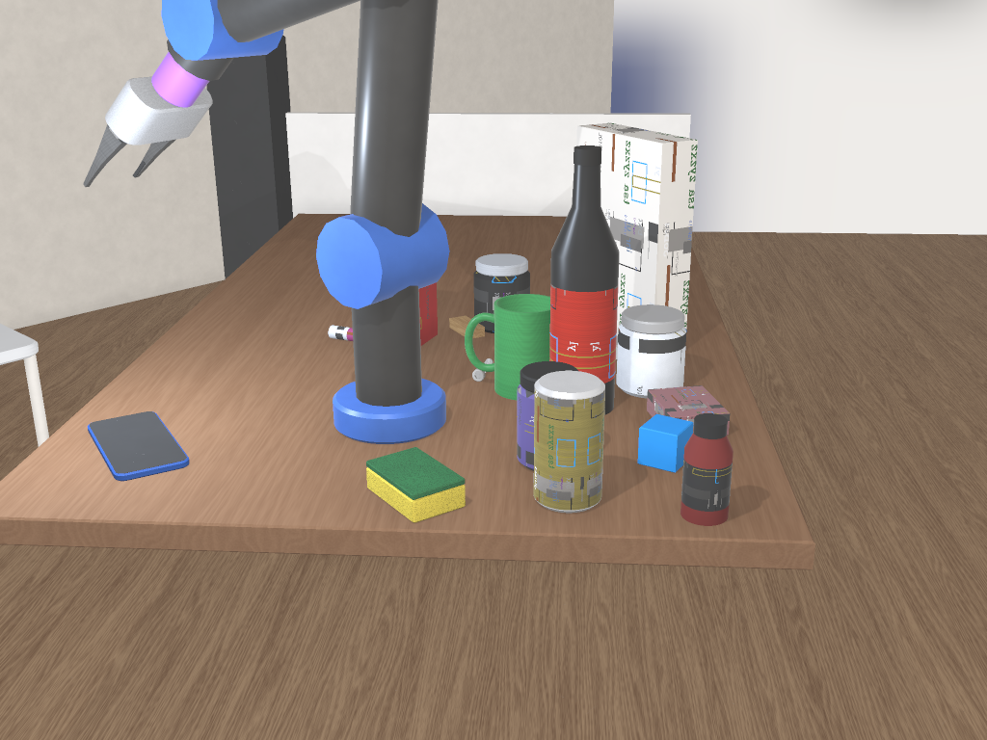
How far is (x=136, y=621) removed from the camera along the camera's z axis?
2.293m

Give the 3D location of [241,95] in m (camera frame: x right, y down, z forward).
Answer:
(-0.555, -0.604, 2.384)

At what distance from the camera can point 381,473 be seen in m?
1.038

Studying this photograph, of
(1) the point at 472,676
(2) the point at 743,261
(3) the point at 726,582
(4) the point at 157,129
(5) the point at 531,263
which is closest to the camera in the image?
(4) the point at 157,129

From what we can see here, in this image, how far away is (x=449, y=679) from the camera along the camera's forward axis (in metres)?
2.098

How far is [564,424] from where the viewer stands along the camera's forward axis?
98.8cm

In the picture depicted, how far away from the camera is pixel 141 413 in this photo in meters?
1.236

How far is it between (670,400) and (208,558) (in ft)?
5.347

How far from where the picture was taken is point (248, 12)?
1184mm

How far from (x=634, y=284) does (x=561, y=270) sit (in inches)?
10.39

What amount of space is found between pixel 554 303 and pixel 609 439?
165 mm

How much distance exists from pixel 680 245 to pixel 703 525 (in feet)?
1.633

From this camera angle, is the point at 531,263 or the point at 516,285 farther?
the point at 531,263

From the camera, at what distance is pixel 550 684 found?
2.083 m

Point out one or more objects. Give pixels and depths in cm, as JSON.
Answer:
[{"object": "bottle", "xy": [706, 472], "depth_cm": 98.0}, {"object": "phone", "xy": [137, 446], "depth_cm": 115.1}]

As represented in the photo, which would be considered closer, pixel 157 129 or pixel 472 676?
pixel 157 129

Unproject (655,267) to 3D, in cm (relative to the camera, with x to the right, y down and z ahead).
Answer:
(20.7, -13.1, 138.1)

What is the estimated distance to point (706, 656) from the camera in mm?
2164
